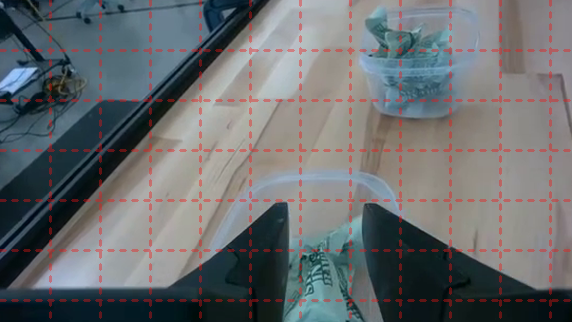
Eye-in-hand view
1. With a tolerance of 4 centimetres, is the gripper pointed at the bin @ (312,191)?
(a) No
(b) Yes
(a) No
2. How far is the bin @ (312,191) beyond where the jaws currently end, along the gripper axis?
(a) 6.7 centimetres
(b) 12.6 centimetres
(b) 12.6 centimetres
